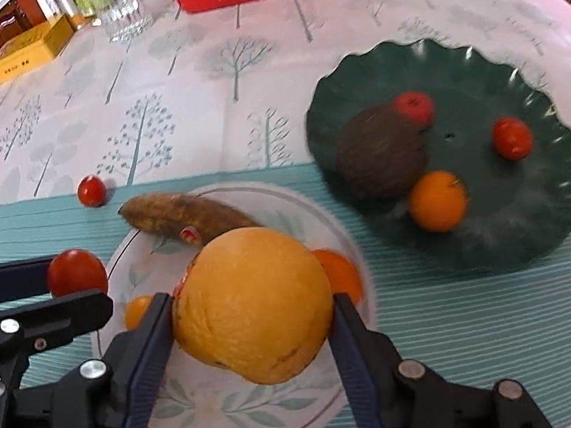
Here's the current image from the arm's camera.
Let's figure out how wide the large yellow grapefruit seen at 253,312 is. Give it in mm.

About 48 mm across.

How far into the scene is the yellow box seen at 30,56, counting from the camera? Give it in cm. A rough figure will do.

The depth is 52 cm.

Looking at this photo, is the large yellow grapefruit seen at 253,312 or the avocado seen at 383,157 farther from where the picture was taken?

The avocado.

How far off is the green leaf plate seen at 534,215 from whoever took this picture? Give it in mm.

Maybe 196 mm.

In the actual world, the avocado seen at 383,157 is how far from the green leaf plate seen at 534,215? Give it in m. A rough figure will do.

Looks like 0.13 m.

